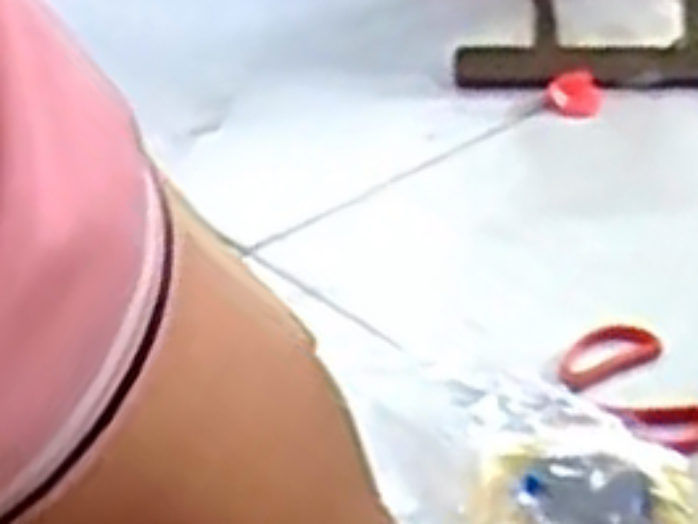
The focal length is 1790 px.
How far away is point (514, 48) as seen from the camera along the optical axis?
5.172 ft

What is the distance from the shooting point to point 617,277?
142.5 centimetres

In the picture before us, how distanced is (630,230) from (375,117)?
344mm

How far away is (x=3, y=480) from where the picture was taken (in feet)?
0.866

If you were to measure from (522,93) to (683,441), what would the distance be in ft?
1.725

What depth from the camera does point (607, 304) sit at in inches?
55.94

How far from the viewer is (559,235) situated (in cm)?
150.9

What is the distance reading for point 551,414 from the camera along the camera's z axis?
1102 mm

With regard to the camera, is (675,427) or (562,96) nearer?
(675,427)

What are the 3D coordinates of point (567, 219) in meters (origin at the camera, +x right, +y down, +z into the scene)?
(0.186, -0.036, 1.520)

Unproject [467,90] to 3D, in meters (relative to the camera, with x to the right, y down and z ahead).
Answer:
(0.107, -0.155, 1.621)

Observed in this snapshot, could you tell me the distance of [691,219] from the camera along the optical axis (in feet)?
4.719

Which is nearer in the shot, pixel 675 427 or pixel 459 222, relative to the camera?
pixel 675 427

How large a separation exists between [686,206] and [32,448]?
1.244 meters

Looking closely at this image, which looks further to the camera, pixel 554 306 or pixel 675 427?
pixel 554 306

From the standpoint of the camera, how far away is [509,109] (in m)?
1.600

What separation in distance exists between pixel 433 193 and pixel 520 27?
0.558ft

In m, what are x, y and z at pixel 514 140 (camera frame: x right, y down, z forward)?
(0.147, -0.107, 1.583)

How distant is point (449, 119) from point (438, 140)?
2.2 cm

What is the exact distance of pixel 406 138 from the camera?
1673 mm

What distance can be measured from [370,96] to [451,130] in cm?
11.7
